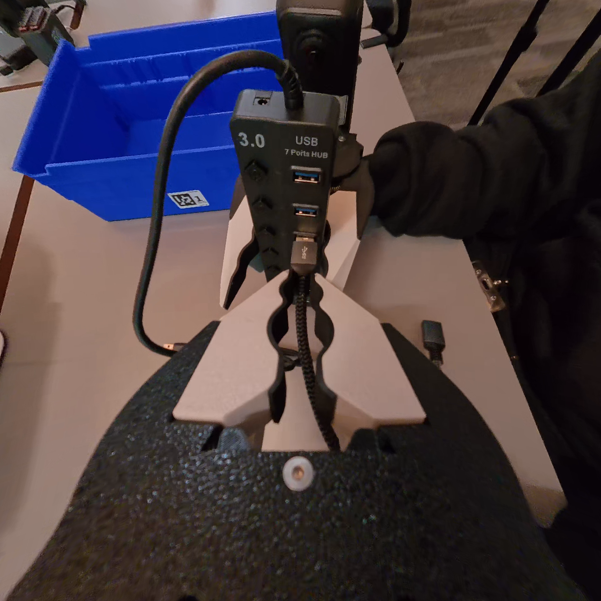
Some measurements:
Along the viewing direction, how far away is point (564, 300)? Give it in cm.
About 26.7 centimeters from the camera.
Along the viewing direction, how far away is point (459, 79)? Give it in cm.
About 142.7 centimeters from the camera.
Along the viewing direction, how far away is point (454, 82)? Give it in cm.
About 142.2 centimeters from the camera.
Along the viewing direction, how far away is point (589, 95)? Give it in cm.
About 23.6 centimeters from the camera.
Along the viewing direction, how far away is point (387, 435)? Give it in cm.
About 6.1 centimeters from the camera.
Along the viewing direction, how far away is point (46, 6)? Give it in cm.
About 49.9 centimeters from the camera.
